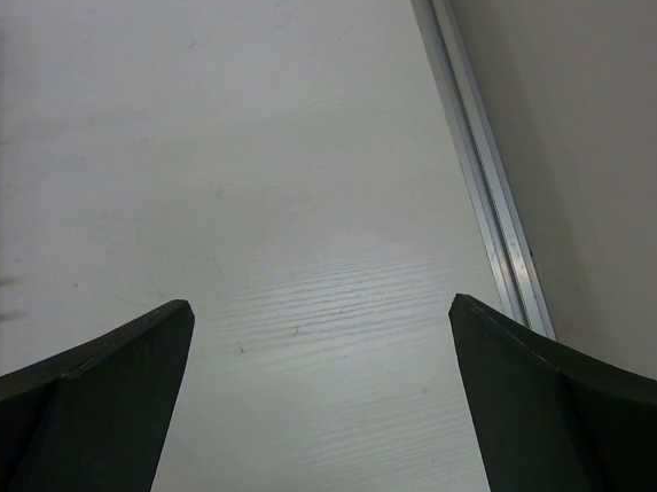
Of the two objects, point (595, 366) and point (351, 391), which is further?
point (351, 391)

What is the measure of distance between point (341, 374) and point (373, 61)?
24.2 cm

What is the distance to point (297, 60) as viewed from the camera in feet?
1.183

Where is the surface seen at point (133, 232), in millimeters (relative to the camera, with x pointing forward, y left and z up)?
(317, 136, 10)

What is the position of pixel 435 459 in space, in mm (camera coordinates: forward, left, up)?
(274, -65, -130)

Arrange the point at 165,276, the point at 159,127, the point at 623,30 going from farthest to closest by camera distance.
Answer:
1. the point at 159,127
2. the point at 165,276
3. the point at 623,30

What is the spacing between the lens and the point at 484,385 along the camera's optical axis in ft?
0.379

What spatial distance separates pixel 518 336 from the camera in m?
0.101

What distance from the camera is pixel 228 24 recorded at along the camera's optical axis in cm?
37.1

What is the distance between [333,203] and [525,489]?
9.83 inches

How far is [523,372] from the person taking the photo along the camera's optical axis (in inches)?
3.60

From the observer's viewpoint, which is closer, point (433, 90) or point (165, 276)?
point (165, 276)

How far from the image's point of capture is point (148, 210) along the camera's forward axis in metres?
0.322

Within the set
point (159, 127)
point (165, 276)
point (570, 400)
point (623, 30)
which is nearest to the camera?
point (570, 400)

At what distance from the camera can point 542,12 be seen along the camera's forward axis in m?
0.300

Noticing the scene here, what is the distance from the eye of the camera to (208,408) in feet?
0.925

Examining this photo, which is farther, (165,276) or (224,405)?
(165,276)

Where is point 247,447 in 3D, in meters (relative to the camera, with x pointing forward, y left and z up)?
(0.275, 0.050, -0.123)

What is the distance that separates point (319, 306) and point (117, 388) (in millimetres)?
207

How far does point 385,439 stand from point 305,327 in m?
0.086

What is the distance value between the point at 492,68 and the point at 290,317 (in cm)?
25.4

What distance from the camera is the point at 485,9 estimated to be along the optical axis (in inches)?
14.19

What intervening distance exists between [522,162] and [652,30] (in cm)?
12.9
